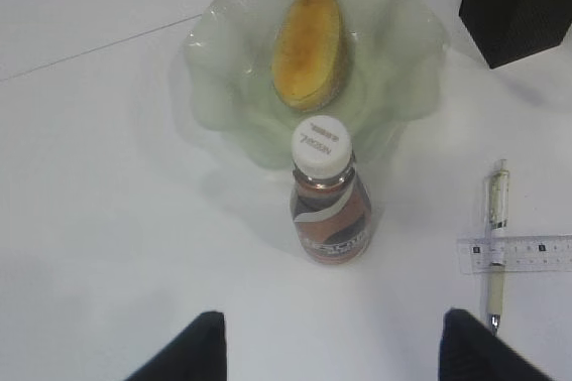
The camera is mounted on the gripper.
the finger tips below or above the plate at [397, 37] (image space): below
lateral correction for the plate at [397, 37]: right
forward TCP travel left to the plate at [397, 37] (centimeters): 37.5
